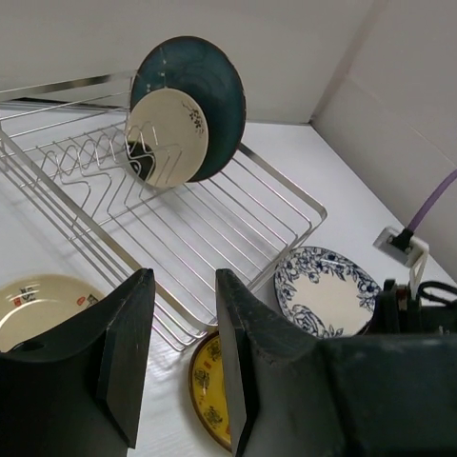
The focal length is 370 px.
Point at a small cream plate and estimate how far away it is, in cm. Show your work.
Pixel: (167, 121)
Opposite edges: (150, 94), (189, 178)
Apparent size = sqrt((189 - 150)^2 + (178 - 94)^2) = 93 px
True size ≈ 14.5 cm
Depth = focal length * true size / apparent size = 370 * 14.5 / 93 = 57.7 cm
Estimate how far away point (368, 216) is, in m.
0.796
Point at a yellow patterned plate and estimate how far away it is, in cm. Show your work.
Pixel: (207, 380)
Opposite edges: (201, 341), (212, 436)
Apparent size = sqrt((212 - 201)^2 + (436 - 341)^2) = 96 px
True size ≈ 10.4 cm
Depth = focal length * true size / apparent size = 370 * 10.4 / 96 = 40.1 cm
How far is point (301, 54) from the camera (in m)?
0.852
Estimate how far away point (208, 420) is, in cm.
39.8
